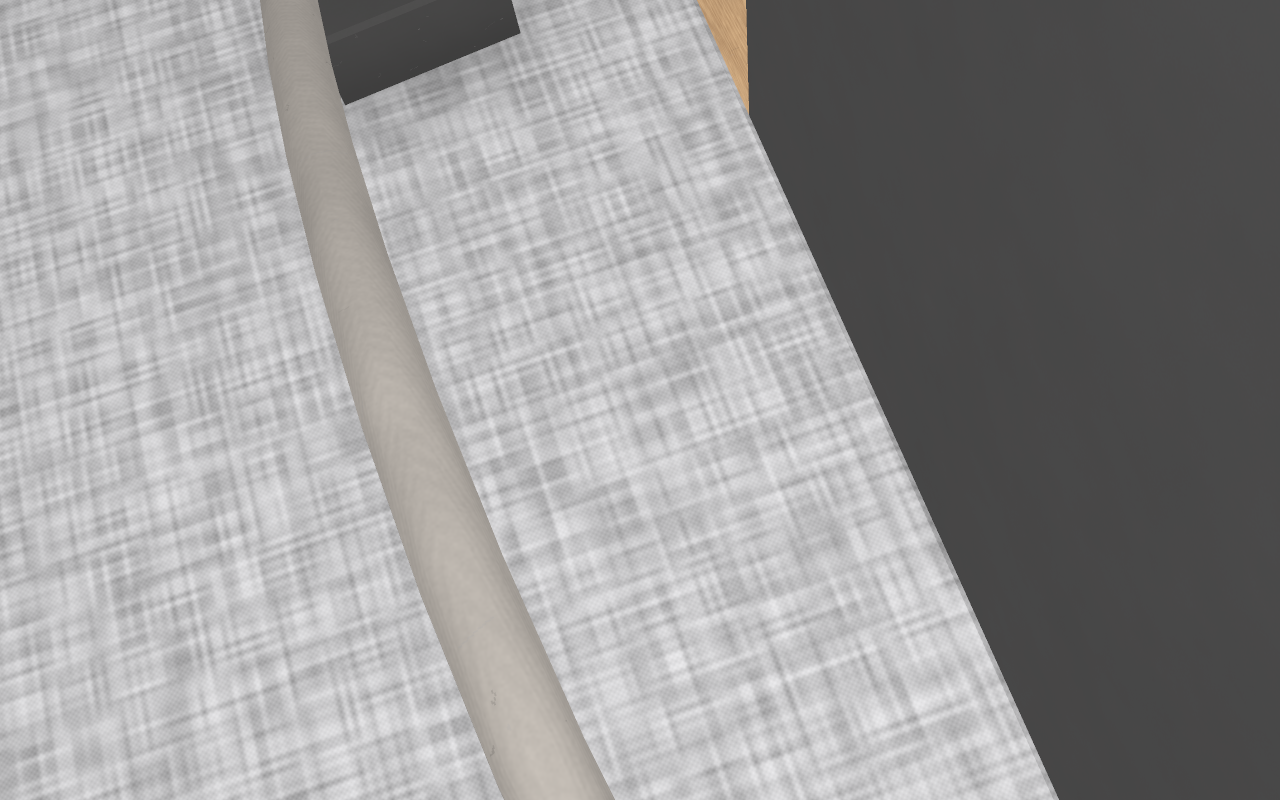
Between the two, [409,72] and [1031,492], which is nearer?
[409,72]

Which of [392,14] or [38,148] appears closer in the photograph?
[392,14]

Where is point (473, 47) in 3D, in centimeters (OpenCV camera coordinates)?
(-6.7, -14.1, 51.2)

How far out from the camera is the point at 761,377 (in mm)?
448

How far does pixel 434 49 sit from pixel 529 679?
39.1 cm

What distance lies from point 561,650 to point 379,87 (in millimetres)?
239

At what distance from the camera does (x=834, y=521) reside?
0.425 metres

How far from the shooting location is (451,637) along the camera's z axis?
0.163m

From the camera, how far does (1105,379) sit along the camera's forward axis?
45.4cm

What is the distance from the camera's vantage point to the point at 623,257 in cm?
47.3

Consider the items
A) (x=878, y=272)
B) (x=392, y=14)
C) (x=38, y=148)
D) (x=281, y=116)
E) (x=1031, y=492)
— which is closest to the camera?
(x=281, y=116)

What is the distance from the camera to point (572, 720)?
0.159m

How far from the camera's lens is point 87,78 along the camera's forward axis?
53.0 centimetres

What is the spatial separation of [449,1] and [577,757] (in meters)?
0.388

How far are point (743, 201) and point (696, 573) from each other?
0.471 feet

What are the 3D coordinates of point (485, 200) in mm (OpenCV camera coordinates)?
(-59, -76, 488)

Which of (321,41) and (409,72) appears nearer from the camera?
(321,41)

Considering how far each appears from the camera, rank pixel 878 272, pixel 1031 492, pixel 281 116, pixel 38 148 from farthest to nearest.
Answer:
1. pixel 878 272
2. pixel 1031 492
3. pixel 38 148
4. pixel 281 116

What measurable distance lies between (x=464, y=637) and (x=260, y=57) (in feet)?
1.390

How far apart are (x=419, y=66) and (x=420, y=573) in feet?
1.240

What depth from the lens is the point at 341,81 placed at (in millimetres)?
498

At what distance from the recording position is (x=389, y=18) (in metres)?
0.480

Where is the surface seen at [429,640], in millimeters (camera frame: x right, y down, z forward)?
(-69, 79, 422)
